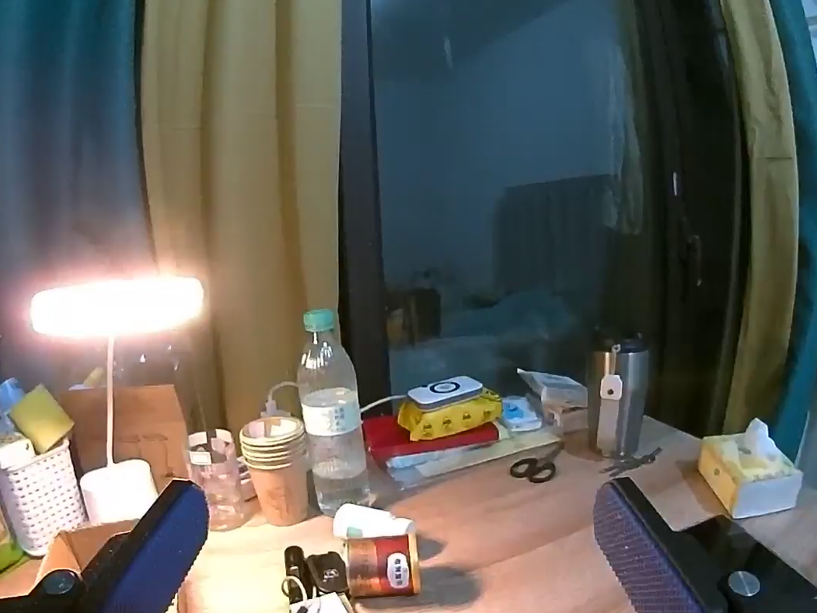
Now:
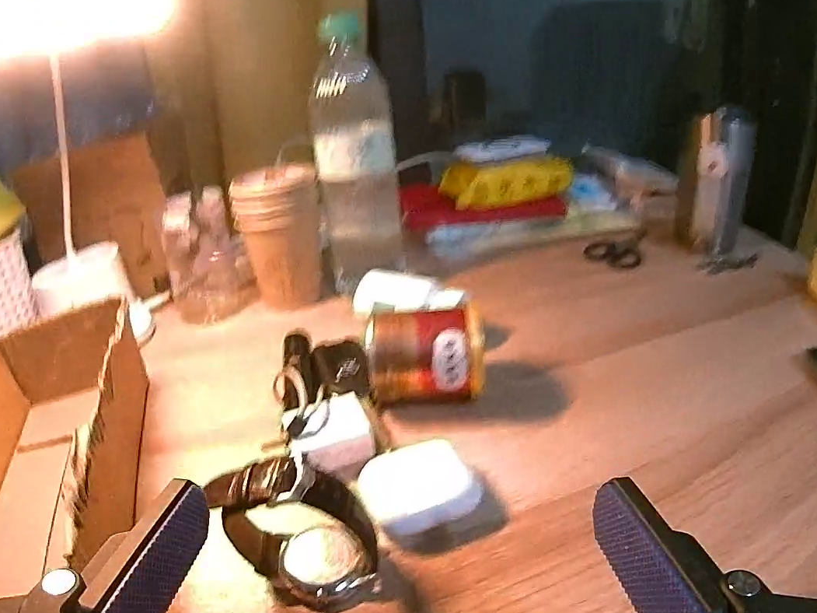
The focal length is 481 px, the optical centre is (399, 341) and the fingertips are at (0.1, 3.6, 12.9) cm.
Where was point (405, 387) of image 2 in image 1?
[370, 587]
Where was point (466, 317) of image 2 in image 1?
[409, 543]
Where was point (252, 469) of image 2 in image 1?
out of view
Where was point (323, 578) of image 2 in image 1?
out of view
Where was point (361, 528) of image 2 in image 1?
out of view
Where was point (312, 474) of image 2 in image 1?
out of view
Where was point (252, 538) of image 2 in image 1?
out of view
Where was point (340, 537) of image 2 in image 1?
out of view
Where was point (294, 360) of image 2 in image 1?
[294, 567]
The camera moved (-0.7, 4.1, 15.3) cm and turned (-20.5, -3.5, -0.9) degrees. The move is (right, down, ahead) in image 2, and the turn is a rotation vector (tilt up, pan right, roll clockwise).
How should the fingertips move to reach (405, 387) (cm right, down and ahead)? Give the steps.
In image 1: (370, 587)
Lens distortion: too large to triangulate
Estimated depth ≈ 26.2 cm
Right of the camera = (x - centre x) × depth / focal length = (405 - 399) × 26.2 / 481 = 0.3 cm
Down from the camera = (y - centre y) × depth / focal length = (387 - 341) × 26.2 / 481 = 2.5 cm
Offset = (right, down, depth) - fingertips = (0.3, 2.5, 26.2) - (0.1, 3.6, 12.9) = (0.2, -1.1, 13.3) cm
If I closed now, would that point be between the fingertips? no
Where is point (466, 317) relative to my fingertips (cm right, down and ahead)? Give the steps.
In image 1: (409, 543)
Lens distortion: too large to triangulate
Estimated depth ≈ 26.1 cm
Right of the camera = (x - centre x) × depth / focal length = (466 - 399) × 26.1 / 481 = 3.6 cm
Down from the camera = (y - centre y) × depth / focal length = (317 - 341) × 26.1 / 481 = -1.3 cm
Offset = (right, down, depth) - fingertips = (3.6, -1.3, 26.1) - (0.1, 3.6, 12.9) = (3.5, -4.9, 13.2) cm
If I closed now, would that point be between the fingertips? no
